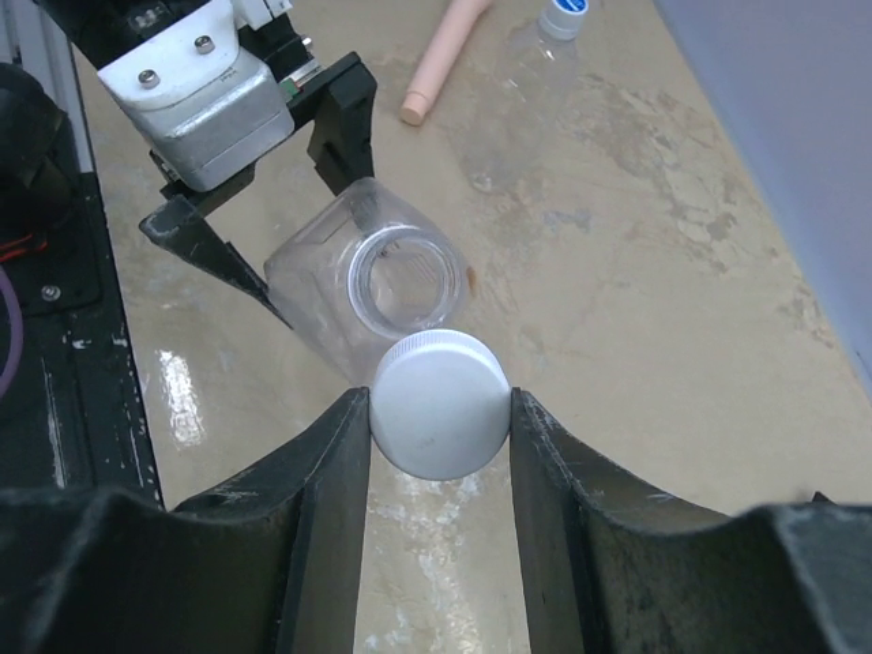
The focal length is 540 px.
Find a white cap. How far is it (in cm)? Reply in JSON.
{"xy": [438, 405], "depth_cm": 13.8}
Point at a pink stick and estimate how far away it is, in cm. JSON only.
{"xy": [436, 61], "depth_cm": 57.3}
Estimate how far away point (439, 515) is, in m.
0.456
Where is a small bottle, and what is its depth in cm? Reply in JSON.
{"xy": [523, 70], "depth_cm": 43.1}
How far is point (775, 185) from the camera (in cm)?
65.0
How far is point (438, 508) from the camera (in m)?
0.457
